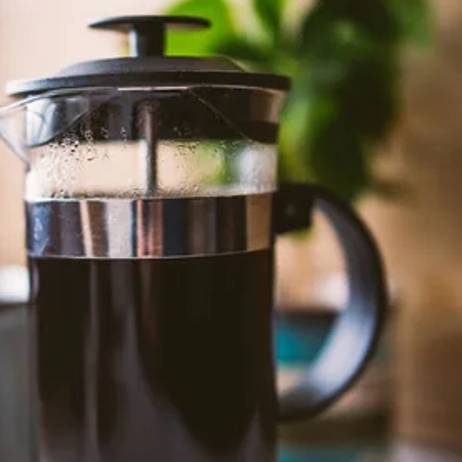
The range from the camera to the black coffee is 513mm.
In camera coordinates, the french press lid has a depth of 502mm.
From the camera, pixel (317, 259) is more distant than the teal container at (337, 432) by 126mm.
